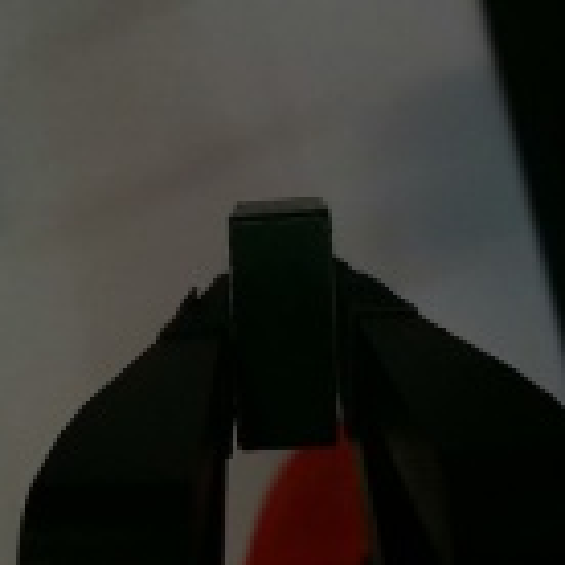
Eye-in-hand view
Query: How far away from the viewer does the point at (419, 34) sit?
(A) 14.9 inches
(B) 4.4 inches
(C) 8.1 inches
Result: C
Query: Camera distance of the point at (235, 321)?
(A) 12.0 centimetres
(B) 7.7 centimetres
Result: A
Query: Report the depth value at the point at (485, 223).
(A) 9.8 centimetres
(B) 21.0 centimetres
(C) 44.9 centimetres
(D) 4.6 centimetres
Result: B
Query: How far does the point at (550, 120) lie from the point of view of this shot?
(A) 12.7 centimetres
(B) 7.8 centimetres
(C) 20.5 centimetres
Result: C
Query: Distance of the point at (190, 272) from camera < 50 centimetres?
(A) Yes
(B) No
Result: A
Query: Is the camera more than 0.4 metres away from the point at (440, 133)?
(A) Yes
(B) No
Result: B
